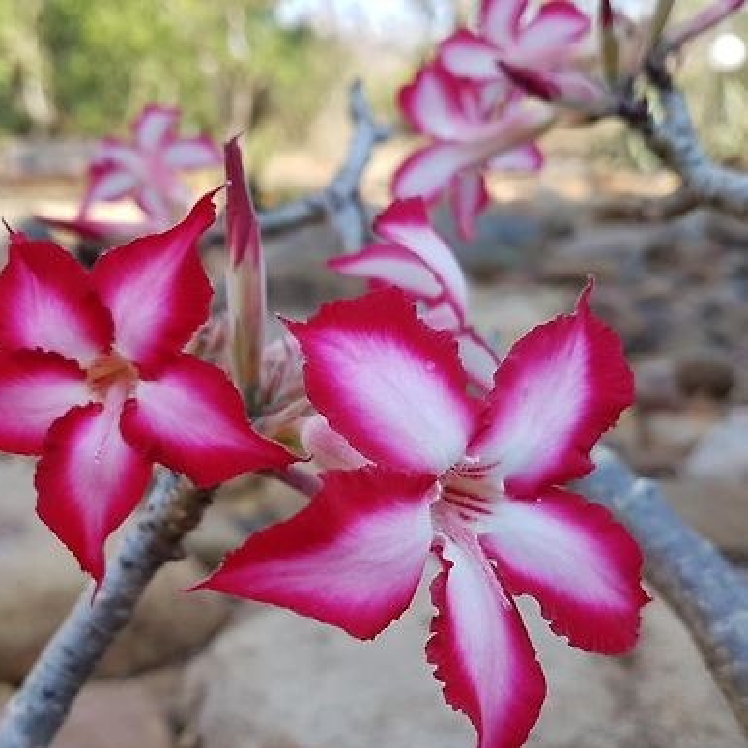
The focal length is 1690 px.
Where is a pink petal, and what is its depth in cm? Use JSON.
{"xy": [482, 665], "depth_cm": 22.2}
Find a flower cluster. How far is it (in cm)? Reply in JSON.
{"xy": [346, 412], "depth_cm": 21.9}
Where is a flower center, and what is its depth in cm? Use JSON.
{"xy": [470, 489], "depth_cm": 23.6}
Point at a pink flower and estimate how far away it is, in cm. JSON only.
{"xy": [459, 507], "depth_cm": 23.5}
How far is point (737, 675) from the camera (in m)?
0.287
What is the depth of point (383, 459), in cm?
22.0
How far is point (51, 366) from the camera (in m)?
0.233
